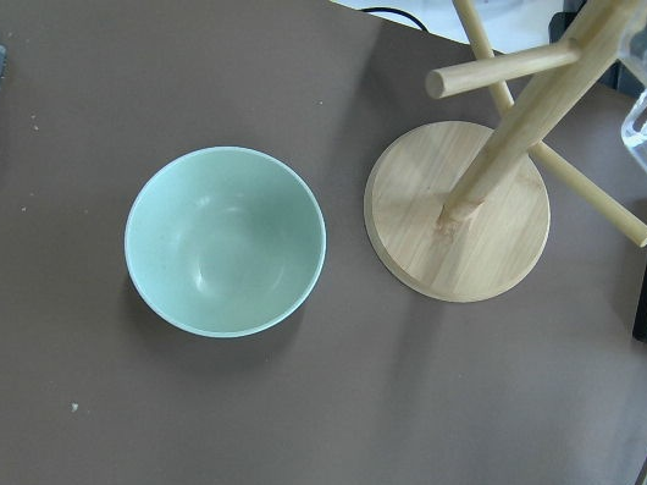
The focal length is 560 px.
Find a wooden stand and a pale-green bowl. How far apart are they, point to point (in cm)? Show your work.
Wooden stand: at (455, 194), depth ≈ 41.2 cm
Pale-green bowl: at (227, 235), depth ≈ 42.7 cm
Offset in the image plane ≈ 17.2 cm
Depth offset = 42.7 - 41.2 = 1.5 cm
Distance = sqrt(offset in the image plane^2 + depth offset^2) = sqrt(17.2^2 + 1.5^2) = 17.3 cm
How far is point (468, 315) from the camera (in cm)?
44.2
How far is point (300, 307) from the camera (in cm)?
43.4
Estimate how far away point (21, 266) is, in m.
0.424
